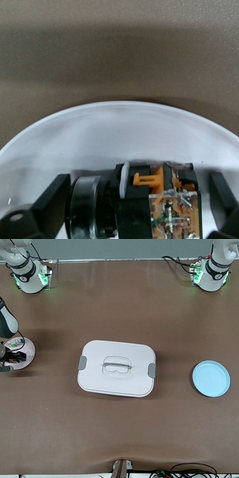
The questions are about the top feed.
Operator: Measure how far the pink plate near (x=143, y=126) sits above or below the gripper's centerline in the wrist view. A rough figure will do. Say it as you would aloud.
Robot: up forty-two millimetres
Operator: How far is the fingertip position from the orange switch near (x=149, y=205)? A rough figure will do. Say it as you would aloud.
Robot: forty-four millimetres
Operator: Compute the lateral displacement of the pink plate near (x=143, y=126) from the center of the fingertips. A rough figure will do. Say it as you would aloud.
Robot: right three millimetres
